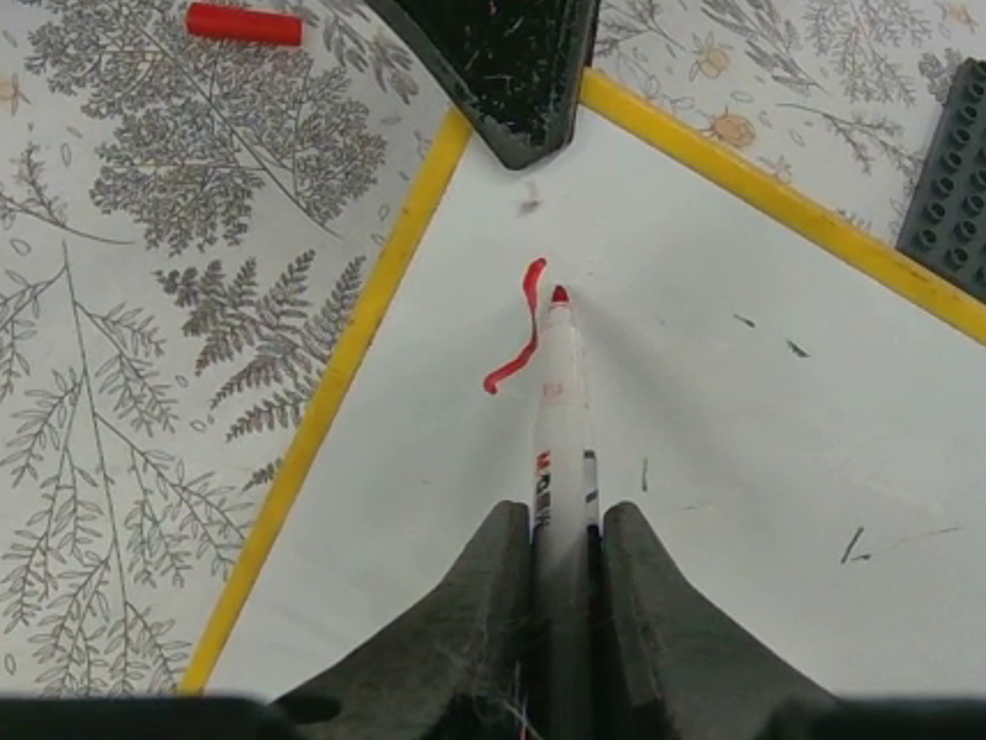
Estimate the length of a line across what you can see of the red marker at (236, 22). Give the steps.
Actual size ≈ 4.2 cm
Endpoints: (185, 18), (299, 29)
Apparent size = sqrt((299 - 185)^2 + (29 - 18)^2) = 115 px
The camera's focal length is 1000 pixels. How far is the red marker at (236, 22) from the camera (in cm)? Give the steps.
Distance from the camera = focal length * actual size / apparent size = 1000 * 4.2 / 115 = 36.5 cm
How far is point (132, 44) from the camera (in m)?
0.371
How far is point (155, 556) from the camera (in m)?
0.308
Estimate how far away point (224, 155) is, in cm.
36.4
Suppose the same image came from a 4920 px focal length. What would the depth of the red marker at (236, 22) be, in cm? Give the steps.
Distance from the camera = focal length * actual size / apparent size = 4920 * 4.2 / 115 = 179.7 cm
